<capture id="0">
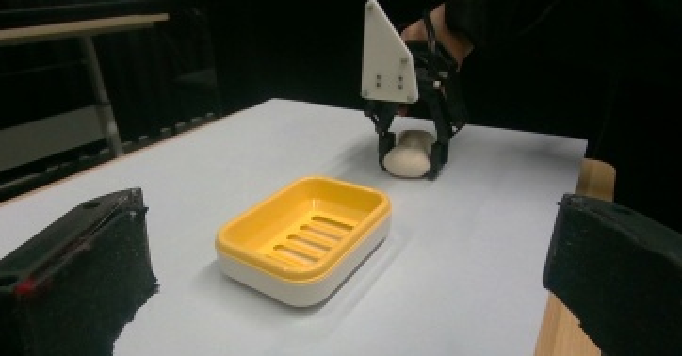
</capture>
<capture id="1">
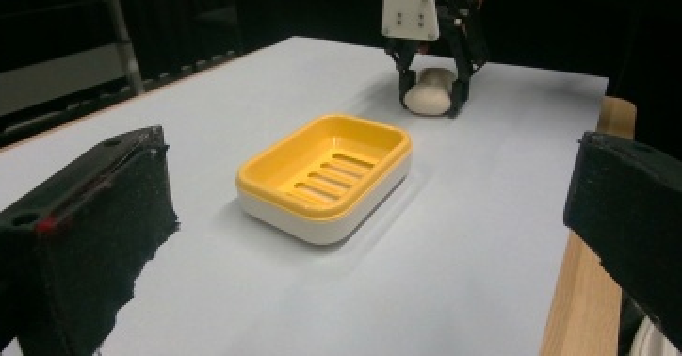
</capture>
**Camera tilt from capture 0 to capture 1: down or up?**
Down

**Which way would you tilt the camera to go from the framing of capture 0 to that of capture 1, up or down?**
Down

